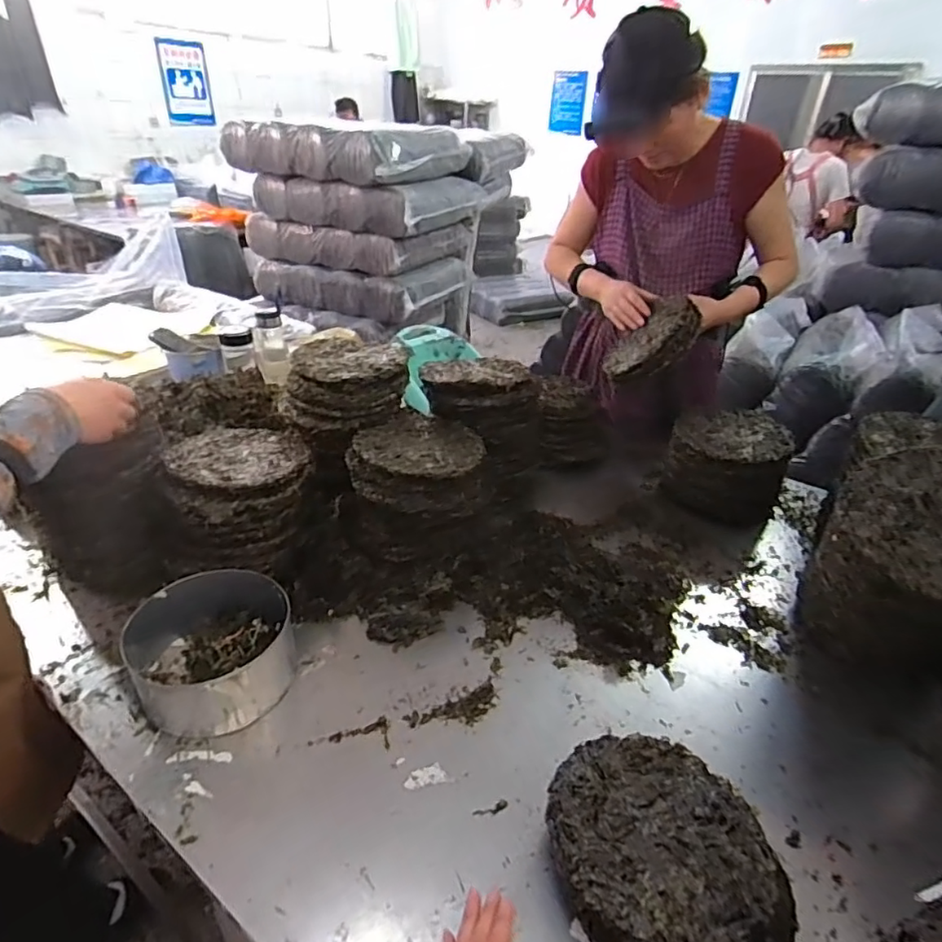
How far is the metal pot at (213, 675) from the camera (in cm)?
72.2
